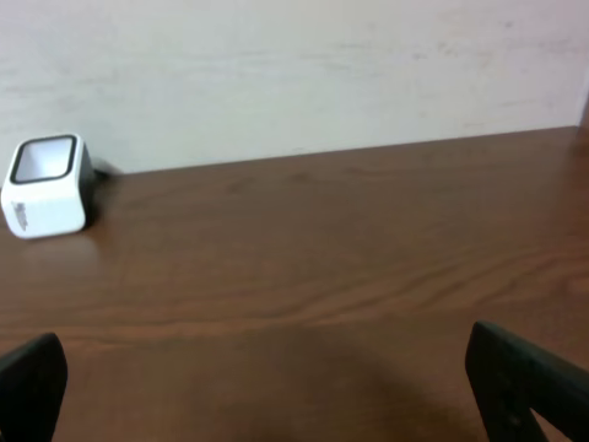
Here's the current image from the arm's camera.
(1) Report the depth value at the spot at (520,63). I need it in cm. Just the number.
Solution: 59.4
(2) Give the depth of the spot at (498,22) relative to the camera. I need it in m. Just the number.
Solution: 0.558
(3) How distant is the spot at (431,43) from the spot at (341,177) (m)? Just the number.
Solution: 0.220
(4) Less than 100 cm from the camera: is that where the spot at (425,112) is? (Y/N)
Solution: Y
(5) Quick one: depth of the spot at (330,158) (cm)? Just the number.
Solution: 60.4
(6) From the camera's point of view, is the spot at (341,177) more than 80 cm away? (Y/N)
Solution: N
